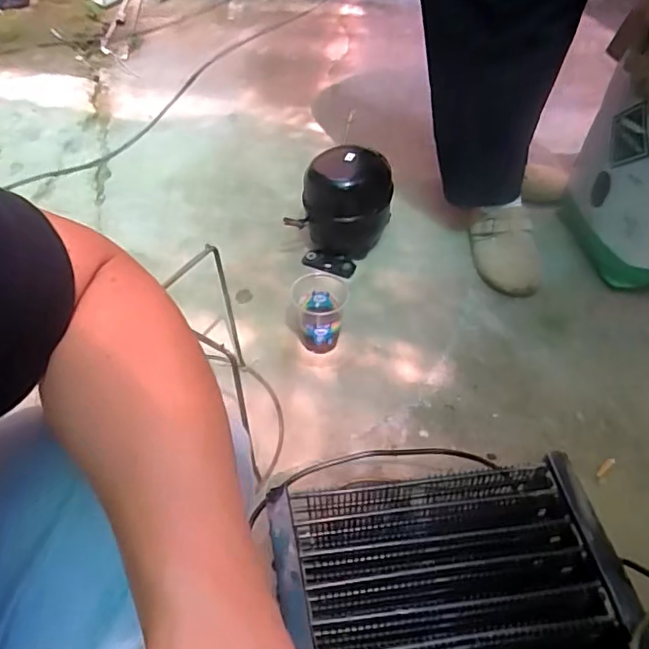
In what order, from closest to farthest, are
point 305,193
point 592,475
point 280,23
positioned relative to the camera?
point 592,475, point 305,193, point 280,23

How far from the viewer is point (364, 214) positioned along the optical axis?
0.917m

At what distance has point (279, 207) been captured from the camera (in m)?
1.124

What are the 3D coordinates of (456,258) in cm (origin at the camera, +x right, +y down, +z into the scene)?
(23.6, -11.8, 101.9)

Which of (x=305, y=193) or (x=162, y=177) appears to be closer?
(x=305, y=193)

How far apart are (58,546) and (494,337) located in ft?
2.358

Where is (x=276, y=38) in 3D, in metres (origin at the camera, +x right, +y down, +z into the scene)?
(-0.126, -0.748, 1.488)

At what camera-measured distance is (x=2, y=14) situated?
1618 mm

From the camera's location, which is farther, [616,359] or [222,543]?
[616,359]

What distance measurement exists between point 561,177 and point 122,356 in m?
1.065

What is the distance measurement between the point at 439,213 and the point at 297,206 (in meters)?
0.327

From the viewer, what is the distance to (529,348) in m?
0.894

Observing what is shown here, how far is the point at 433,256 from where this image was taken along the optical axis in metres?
1.028

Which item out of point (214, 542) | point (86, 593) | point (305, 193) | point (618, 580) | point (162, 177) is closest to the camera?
point (214, 542)

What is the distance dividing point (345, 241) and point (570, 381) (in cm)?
42.4

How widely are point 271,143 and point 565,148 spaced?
658 millimetres

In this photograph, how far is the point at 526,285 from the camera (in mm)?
941

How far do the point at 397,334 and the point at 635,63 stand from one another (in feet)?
1.757

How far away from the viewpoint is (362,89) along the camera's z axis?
4.837ft

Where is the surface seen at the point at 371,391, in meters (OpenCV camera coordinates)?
(0.069, 0.100, 0.846)

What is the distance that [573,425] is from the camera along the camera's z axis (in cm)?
80.0

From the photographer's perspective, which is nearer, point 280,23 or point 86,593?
point 86,593

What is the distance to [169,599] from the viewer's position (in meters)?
0.209
